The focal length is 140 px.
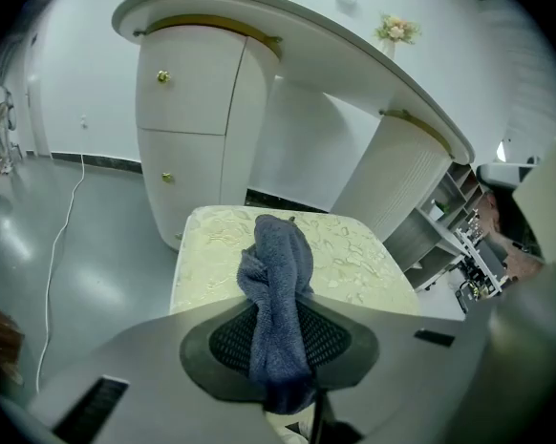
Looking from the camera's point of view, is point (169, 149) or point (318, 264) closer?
point (318, 264)

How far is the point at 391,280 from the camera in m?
0.18

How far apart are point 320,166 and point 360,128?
32.2 centimetres

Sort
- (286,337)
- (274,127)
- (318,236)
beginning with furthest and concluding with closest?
(274,127), (318,236), (286,337)

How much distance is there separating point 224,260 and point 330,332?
113 mm

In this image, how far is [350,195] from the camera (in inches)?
21.16

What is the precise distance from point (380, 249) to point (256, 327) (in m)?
0.25

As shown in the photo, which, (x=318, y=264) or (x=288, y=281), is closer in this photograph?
(x=288, y=281)

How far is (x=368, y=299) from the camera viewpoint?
5.58 inches

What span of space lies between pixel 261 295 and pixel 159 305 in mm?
574

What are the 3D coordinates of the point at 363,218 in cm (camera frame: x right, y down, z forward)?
(32.2, -1.6, 49.8)

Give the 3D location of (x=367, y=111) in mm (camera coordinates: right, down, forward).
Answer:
(423, -529, 523)

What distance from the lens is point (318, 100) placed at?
589mm

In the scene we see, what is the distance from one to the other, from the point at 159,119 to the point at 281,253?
361mm

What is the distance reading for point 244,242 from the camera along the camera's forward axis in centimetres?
16.2

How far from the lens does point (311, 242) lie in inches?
7.38

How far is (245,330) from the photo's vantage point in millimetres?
81

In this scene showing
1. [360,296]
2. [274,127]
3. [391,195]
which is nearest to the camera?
[360,296]

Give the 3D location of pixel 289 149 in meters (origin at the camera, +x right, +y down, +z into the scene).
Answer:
(0.067, -0.410, 0.763)

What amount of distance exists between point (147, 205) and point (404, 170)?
3.828ft

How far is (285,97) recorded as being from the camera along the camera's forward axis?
587mm

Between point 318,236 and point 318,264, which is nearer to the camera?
point 318,264

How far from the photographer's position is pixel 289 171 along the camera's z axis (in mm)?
850
